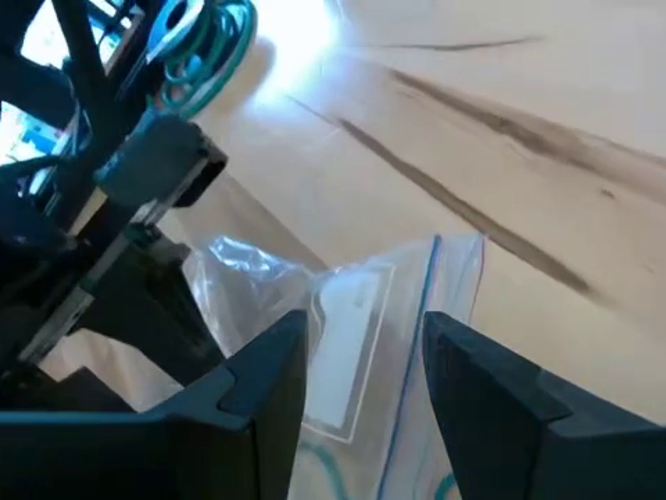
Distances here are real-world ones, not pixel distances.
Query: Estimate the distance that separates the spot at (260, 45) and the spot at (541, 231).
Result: It's about 0.23 m.
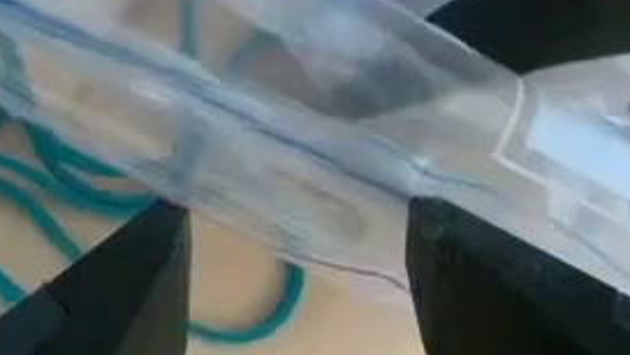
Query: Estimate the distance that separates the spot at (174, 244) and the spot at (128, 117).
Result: It's about 0.06 m.
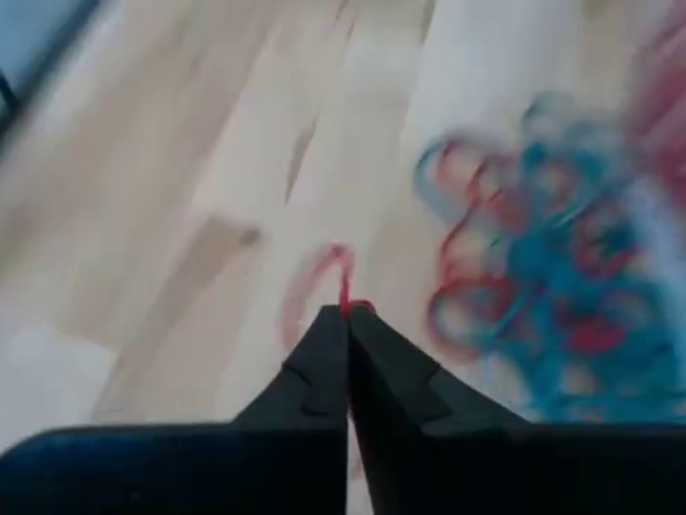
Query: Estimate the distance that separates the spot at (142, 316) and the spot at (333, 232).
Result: It's about 0.09 m.
